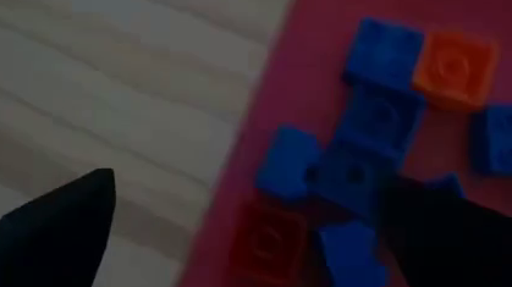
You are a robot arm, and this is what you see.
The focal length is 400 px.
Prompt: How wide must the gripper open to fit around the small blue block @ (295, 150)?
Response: 20 millimeters.

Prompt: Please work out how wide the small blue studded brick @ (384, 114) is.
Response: 33 millimeters.

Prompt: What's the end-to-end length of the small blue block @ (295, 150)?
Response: 33 millimeters.

